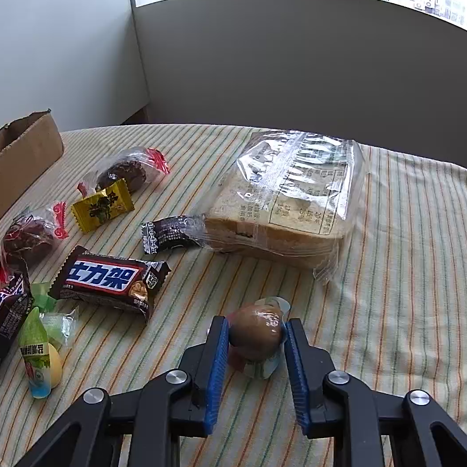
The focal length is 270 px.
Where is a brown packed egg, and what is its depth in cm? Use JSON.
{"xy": [255, 325], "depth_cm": 11.3}
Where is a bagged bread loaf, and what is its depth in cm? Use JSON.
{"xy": [285, 203], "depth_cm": 13.5}
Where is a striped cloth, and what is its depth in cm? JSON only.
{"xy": [452, 295], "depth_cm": 14.2}
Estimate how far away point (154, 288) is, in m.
0.15
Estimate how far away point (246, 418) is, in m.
0.11
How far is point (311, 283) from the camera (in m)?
0.15
